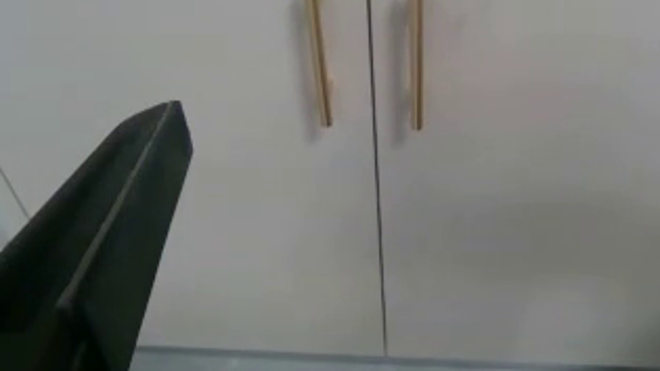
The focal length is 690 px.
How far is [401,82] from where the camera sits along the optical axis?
576 mm

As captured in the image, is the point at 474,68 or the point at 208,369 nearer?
the point at 474,68

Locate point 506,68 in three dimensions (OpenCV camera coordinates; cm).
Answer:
(14.9, -9.9, 55.3)

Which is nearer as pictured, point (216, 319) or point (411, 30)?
point (411, 30)

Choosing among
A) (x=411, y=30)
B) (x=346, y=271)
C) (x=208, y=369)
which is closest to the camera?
(x=411, y=30)

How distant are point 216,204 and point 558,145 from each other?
34.9cm

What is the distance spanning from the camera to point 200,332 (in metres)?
0.907

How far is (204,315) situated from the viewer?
878 millimetres

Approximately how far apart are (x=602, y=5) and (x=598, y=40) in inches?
1.34

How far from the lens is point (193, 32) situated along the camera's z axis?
22.00 inches

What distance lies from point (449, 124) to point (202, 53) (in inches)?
8.81

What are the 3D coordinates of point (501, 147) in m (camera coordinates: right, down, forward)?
(0.162, -0.036, 0.621)

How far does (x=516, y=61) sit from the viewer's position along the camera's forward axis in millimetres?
547

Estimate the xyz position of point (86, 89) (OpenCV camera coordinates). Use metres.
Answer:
(-0.213, -0.087, 0.617)

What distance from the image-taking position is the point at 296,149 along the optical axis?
648 millimetres

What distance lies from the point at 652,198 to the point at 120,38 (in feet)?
1.711

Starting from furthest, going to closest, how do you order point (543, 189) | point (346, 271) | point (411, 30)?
point (346, 271)
point (543, 189)
point (411, 30)

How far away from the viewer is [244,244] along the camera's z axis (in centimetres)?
76.2

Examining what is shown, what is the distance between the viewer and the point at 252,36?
0.556 meters

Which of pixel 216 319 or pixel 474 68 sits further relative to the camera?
pixel 216 319

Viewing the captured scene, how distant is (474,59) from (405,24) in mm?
67

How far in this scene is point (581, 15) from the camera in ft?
1.668

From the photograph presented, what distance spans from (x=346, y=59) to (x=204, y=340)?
20.00 inches
